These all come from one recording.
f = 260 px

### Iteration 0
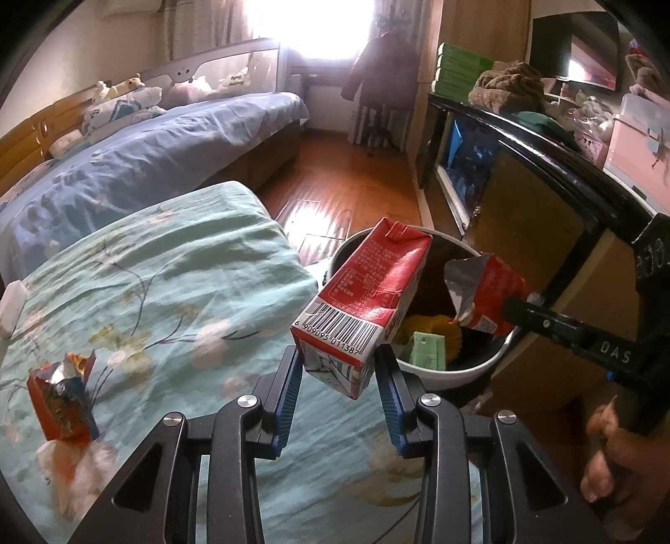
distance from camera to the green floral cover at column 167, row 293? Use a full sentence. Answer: The depth of the green floral cover at column 167, row 293 is 18.4 cm.
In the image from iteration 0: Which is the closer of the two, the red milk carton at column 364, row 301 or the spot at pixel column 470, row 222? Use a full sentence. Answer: Out of the red milk carton at column 364, row 301 and the spot at pixel column 470, row 222, closest to the camera is the red milk carton at column 364, row 301.
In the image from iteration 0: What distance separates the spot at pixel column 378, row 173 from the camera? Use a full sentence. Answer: From where the picture was taken, the spot at pixel column 378, row 173 is about 163.1 cm away.

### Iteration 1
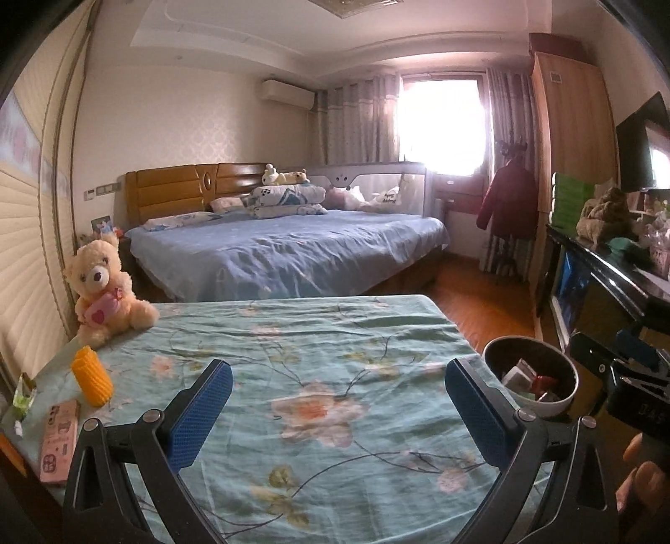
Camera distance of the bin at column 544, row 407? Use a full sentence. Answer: The bin at column 544, row 407 lies at roughly 24.8 cm from the camera.
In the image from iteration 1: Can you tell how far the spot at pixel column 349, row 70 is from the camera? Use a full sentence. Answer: The estimated depth of the spot at pixel column 349, row 70 from the camera is 225.8 cm.
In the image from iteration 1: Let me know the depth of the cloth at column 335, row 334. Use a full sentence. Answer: The camera's distance to the cloth at column 335, row 334 comes out to 42.7 cm.
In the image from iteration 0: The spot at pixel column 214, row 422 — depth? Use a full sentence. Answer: The camera sees the spot at pixel column 214, row 422 at a depth of 6.5 cm.
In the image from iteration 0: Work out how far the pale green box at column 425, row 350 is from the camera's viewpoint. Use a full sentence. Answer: The pale green box at column 425, row 350 is at a depth of 21.5 cm.
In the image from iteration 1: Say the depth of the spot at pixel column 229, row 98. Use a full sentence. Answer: The depth of the spot at pixel column 229, row 98 is 209.1 cm.
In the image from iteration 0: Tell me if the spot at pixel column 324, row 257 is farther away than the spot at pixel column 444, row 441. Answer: Yes.
